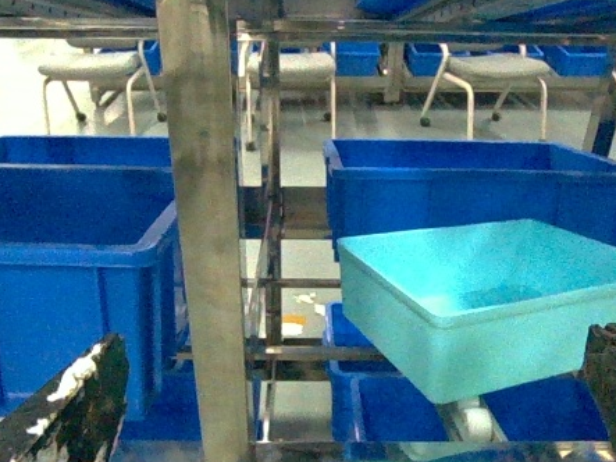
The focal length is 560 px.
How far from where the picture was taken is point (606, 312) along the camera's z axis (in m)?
0.592

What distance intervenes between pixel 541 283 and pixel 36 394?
2.687 ft

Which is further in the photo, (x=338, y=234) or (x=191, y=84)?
(x=338, y=234)

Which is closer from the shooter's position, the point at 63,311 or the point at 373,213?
the point at 63,311

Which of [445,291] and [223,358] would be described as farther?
[445,291]

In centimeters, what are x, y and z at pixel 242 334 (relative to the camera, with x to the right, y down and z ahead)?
(-4.5, 7.2, 39.1)

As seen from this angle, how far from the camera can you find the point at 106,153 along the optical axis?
113.8cm

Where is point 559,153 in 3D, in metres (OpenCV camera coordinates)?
(0.505, -0.156, 1.121)

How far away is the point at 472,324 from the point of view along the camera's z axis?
52.5cm

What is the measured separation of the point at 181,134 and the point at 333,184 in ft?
1.759

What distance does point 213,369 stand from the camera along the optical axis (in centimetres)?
40.5

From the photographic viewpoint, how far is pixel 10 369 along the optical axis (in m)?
0.495

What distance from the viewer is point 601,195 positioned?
0.852 meters

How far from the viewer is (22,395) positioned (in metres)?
0.504

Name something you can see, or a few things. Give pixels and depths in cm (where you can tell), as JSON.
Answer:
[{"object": "steel post", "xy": [205, 226], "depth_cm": 35.0}, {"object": "turquoise bin", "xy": [501, 304]}]

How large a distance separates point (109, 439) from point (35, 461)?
0.021m

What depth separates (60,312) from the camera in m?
0.474
